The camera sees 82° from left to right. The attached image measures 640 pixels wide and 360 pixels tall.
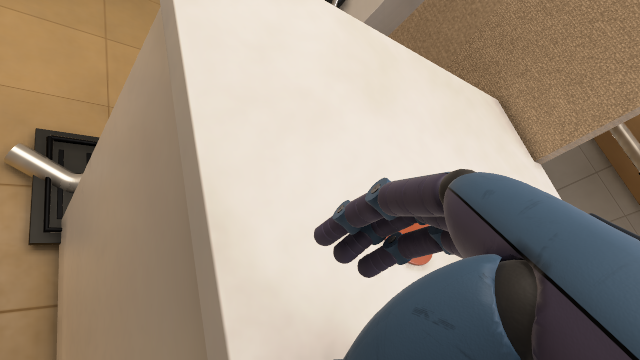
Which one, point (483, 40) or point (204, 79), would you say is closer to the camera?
point (204, 79)

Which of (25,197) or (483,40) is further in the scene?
(483,40)

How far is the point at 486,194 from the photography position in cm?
10.5

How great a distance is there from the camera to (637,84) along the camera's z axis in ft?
2.740

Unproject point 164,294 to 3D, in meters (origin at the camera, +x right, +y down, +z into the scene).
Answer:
(-0.162, 0.119, 0.384)

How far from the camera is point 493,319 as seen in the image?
0.075m

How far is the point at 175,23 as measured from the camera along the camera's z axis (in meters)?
0.347

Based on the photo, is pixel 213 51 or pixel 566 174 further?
pixel 566 174

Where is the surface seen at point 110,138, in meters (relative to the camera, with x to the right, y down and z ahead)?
(-0.348, -0.069, 0.612)

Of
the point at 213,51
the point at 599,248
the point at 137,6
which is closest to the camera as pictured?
the point at 599,248

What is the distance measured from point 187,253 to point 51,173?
782 mm

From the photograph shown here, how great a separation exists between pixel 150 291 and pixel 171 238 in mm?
80

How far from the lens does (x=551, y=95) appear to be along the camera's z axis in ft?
3.155

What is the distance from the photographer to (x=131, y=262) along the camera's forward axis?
1.551ft

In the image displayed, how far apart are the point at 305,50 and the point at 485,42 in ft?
2.783

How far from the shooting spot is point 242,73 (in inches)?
14.56

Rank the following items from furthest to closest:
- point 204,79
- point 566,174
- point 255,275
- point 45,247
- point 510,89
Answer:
point 566,174
point 510,89
point 45,247
point 204,79
point 255,275

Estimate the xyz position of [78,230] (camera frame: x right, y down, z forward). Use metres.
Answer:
(-0.481, 0.101, 0.735)

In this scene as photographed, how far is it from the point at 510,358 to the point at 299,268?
22.9 centimetres

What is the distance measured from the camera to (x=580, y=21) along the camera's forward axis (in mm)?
928

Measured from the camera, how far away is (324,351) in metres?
0.270

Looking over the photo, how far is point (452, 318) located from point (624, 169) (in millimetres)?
1828

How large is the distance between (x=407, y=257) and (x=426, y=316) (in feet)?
0.433
